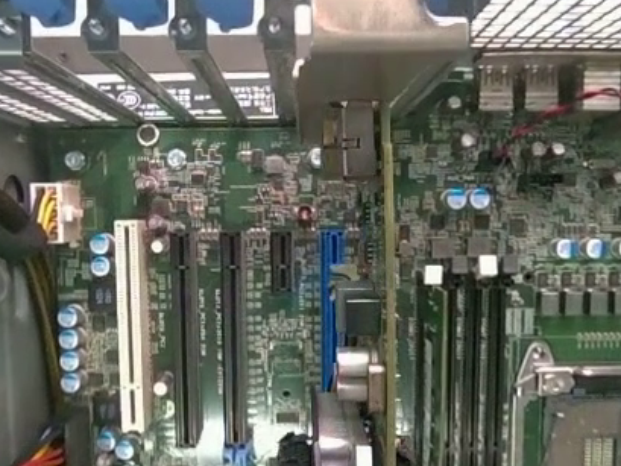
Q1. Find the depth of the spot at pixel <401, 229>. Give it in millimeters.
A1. about 249 mm

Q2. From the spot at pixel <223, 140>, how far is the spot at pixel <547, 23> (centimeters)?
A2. about 12.7 cm

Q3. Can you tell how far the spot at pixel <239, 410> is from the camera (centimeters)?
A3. about 24.8 cm

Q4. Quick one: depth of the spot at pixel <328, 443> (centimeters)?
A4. about 11.9 cm

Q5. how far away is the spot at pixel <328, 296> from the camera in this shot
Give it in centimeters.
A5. about 24.3 cm

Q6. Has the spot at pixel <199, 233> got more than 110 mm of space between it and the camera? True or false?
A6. true

